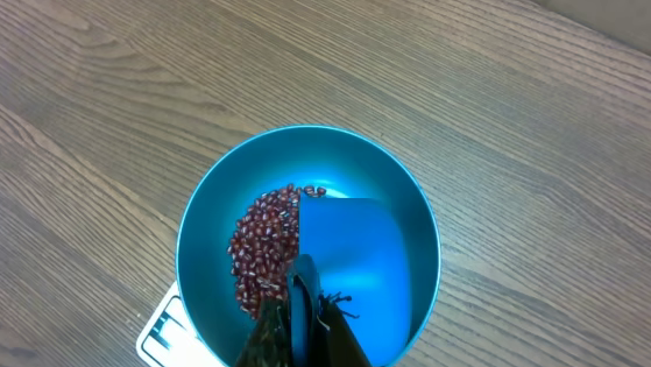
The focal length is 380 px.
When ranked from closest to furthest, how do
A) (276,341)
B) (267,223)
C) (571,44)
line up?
(276,341), (267,223), (571,44)

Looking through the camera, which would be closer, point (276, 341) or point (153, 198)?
point (276, 341)

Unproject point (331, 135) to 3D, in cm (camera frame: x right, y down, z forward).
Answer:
(0.4, -3.2, 25.4)

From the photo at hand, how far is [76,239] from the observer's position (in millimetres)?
351

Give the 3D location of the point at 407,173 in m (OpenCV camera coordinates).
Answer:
(0.051, -0.007, 0.239)

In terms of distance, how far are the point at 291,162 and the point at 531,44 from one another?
0.872 feet

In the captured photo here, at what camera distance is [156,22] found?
395 millimetres

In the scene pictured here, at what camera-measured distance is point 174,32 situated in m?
0.39

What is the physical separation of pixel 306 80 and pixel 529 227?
0.24 metres

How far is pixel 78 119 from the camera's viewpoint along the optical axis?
0.38 meters

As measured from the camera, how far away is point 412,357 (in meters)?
0.32

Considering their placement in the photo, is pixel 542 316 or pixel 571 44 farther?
pixel 571 44

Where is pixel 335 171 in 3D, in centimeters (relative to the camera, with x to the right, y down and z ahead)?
(0.8, -0.9, 29.3)

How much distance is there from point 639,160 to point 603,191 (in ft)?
0.14

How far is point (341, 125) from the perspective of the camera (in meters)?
0.36

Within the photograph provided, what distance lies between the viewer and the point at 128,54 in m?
0.39

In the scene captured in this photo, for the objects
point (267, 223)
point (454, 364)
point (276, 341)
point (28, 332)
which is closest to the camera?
point (276, 341)

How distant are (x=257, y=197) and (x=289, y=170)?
3.3 centimetres

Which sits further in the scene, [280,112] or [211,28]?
[211,28]

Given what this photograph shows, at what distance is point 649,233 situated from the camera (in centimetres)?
32.7

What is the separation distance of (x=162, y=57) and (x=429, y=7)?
0.914ft

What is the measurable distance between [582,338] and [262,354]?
34.6 centimetres

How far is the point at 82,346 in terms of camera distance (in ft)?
1.08
